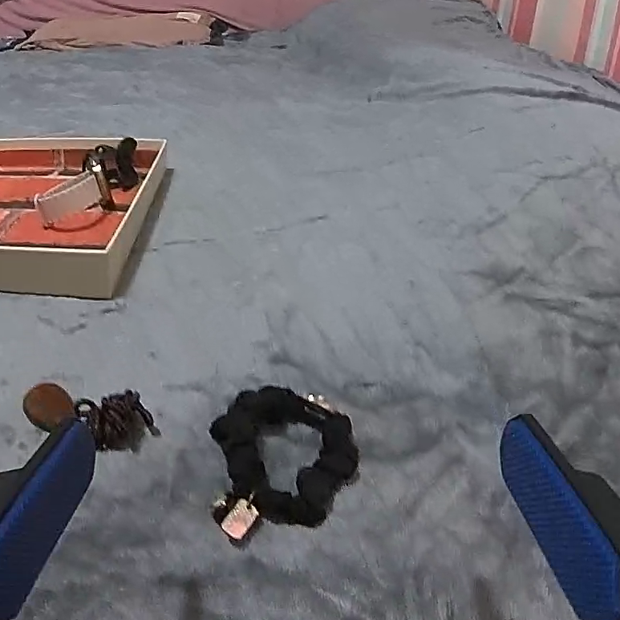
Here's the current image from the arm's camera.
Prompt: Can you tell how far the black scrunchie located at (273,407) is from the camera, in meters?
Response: Around 0.218 meters.

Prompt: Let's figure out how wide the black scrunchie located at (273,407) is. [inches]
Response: It measures about 2.4 inches.

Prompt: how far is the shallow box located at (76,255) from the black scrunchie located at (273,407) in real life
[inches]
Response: Close to 6.1 inches.

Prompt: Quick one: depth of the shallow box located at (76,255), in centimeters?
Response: 28.1 centimeters.

